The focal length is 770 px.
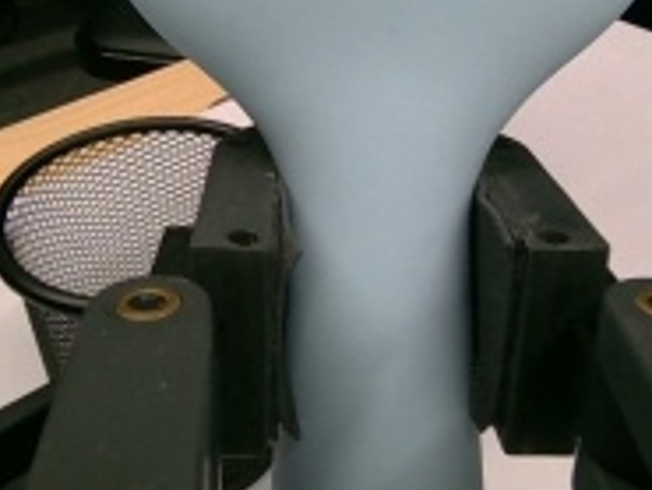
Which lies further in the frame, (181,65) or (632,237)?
(181,65)

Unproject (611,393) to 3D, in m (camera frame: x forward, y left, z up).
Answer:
(0.075, -0.027, -0.014)

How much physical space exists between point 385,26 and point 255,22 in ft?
0.05

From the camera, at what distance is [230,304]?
0.08 metres

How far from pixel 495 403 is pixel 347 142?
0.117ft

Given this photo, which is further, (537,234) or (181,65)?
(181,65)

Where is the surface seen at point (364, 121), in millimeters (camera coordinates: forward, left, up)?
(91, -5, 15)

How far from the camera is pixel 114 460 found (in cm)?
5.5

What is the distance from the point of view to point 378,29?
0.09m

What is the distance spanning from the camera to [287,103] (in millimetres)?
92

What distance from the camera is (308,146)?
0.09 metres

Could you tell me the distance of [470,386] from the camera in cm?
9.9

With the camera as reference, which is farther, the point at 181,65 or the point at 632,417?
the point at 181,65

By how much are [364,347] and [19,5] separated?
2249 millimetres

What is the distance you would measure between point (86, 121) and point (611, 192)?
1.008 feet

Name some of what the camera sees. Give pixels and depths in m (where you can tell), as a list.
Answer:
- hairbrush [385, 33]: 0.085 m
- mesh cup [96, 206]

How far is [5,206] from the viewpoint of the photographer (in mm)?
217

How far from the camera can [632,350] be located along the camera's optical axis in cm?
7.0
